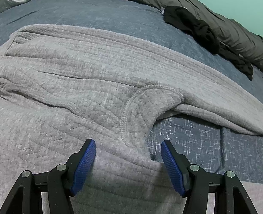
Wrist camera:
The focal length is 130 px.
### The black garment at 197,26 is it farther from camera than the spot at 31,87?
Yes

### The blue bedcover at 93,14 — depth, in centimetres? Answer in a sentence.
Relative to the camera, the blue bedcover at 93,14 sits at a depth of 35.6cm.

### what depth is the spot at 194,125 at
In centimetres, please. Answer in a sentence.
The distance from the camera to the spot at 194,125 is 19.1cm.

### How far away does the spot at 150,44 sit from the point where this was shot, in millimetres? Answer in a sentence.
The range from the camera to the spot at 150,44 is 243mm.

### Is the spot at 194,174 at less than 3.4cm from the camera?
No

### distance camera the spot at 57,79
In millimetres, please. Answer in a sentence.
Relative to the camera, the spot at 57,79 sits at a depth of 141mm.

